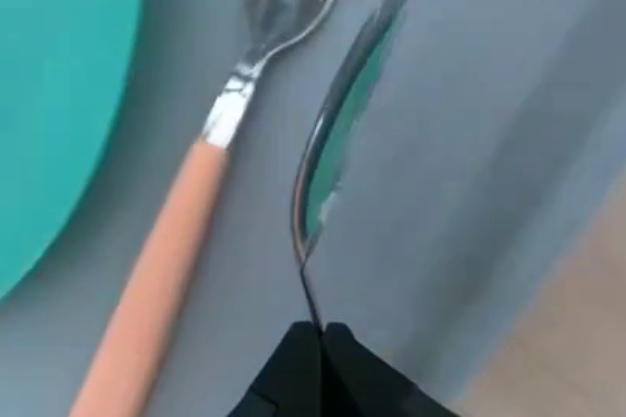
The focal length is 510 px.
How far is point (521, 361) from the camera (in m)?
0.13
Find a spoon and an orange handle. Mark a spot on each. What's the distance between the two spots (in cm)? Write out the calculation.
Spoon: pixel (141, 332), depth ≈ 15.4 cm
Orange handle: pixel (110, 399), depth ≈ 15.9 cm
Gap in the image plane ≈ 2.4 cm
Depth gap = 15.9 − 15.4 = 0.5 cm
Total distance = √(gap in the image plane² + depth gap²) = √(2.4² + 0.5²) = 2.5 cm
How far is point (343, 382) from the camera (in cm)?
7.7
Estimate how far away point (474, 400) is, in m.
0.14
